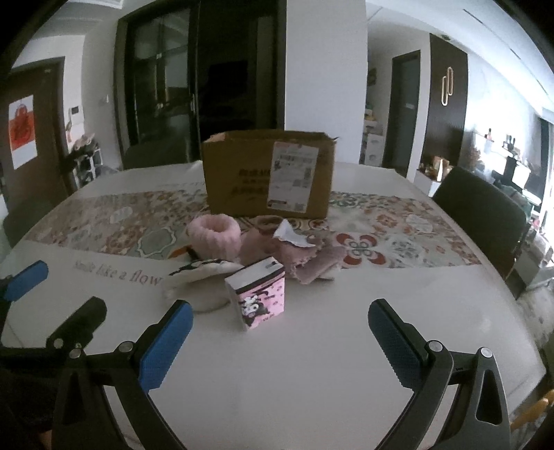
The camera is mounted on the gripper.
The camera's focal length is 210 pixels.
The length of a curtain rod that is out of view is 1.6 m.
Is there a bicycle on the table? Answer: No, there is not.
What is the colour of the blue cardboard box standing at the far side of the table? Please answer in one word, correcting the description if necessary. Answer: Brown
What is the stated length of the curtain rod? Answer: The stated length of the curtain rod is 1.6 m.
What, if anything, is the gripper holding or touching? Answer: The gripper is not holding or touching anything.
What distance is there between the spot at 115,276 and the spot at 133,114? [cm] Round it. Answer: Close to 200 cm.
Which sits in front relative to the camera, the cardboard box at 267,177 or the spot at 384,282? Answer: The spot at 384,282 is the nearer one.
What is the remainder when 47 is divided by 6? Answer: The remainder is 5.
